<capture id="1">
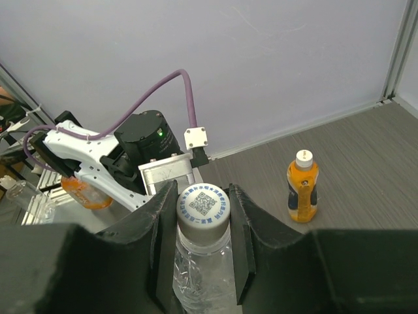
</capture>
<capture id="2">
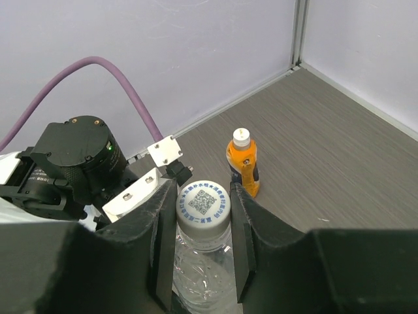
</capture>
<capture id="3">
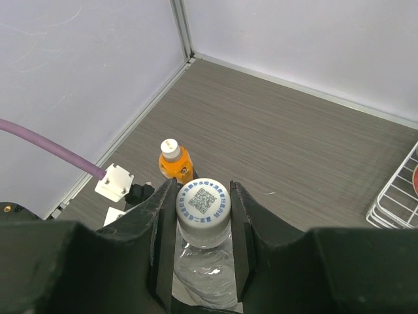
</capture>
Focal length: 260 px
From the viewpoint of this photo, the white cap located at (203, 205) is 12.7 cm away.
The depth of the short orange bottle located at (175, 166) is 44.6 cm.
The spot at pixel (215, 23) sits 76.4 cm from the camera.
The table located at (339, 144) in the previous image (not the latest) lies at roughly 66.6 cm from the camera.
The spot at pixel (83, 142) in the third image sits 70.1 cm from the camera.
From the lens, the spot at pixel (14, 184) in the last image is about 58.5 cm away.
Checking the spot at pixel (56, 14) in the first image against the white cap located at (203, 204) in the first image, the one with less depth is the white cap located at (203, 204) in the first image.
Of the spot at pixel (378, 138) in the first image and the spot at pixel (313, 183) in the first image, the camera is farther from the spot at pixel (378, 138) in the first image.
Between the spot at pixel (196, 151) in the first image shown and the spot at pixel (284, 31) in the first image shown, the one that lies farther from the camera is the spot at pixel (284, 31) in the first image shown.
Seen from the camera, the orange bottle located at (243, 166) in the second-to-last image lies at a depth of 48.9 cm.
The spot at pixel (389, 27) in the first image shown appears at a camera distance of 69.6 cm.
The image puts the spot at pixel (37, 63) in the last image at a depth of 52.0 cm.
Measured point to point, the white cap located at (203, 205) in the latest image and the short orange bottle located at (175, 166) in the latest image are 32.4 cm apart.
